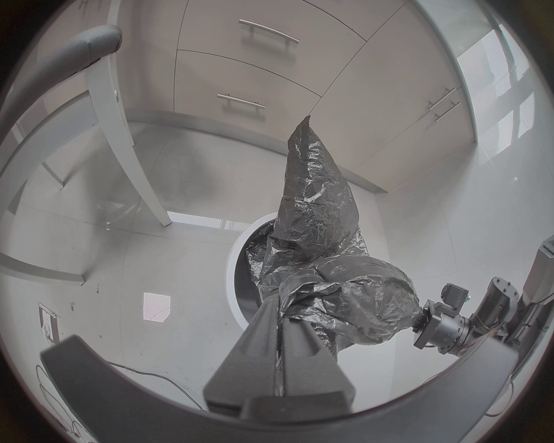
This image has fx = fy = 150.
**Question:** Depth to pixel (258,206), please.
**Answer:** The estimated depth of pixel (258,206) from the camera is 529 mm.

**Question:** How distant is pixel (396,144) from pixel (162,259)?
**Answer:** The direct distance between pixel (162,259) and pixel (396,144) works out to 975 mm.

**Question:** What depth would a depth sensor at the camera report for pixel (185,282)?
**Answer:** The camera sees pixel (185,282) at a depth of 349 mm.

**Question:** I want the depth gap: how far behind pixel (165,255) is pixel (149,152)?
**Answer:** Along the optical axis, pixel (149,152) lies beyond pixel (165,255) by 65 mm.

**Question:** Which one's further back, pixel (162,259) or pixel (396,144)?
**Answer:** Comparing pixel (162,259) with pixel (396,144), the object at greater depth is pixel (396,144).

